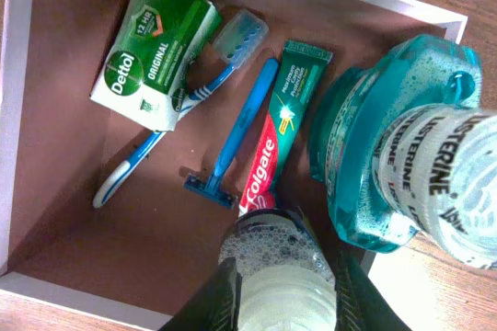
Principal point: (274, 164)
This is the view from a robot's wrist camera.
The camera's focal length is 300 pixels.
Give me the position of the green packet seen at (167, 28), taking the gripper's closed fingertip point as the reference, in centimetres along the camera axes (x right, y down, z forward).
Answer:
-6.5, -11.8, 8.6
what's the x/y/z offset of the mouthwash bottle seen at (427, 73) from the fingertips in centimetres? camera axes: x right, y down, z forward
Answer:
4.8, -6.4, -0.2
